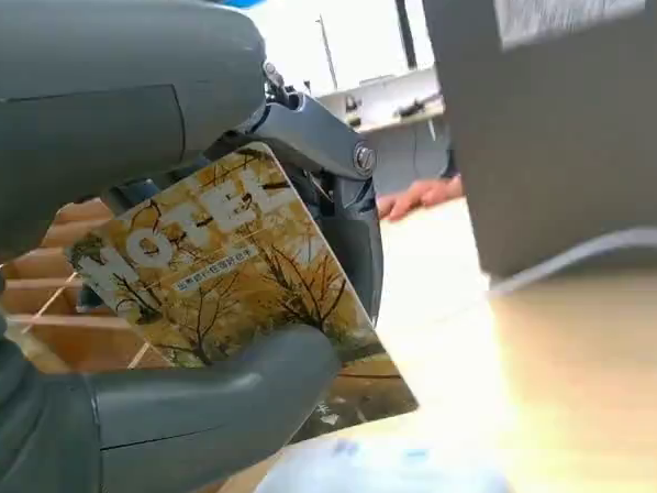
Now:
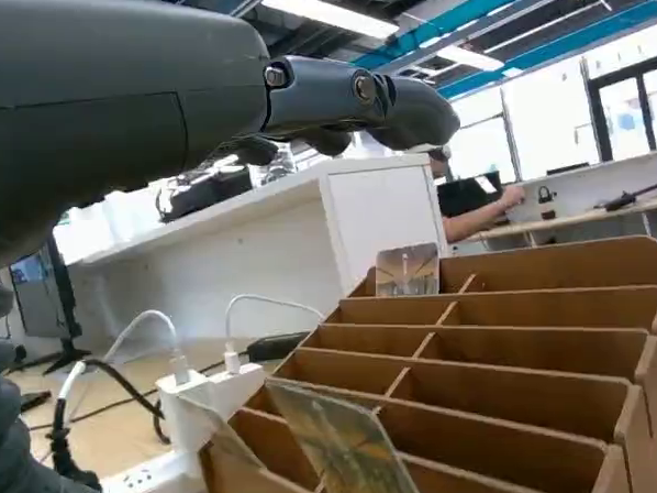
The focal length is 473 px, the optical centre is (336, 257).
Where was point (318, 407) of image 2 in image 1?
moved
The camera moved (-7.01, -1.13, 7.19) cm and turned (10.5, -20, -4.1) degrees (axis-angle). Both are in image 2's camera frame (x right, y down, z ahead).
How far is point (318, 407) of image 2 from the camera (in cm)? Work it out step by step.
Same point in image 1: it moved, so can't triangulate
Estimated depth ≈ 14.0 cm
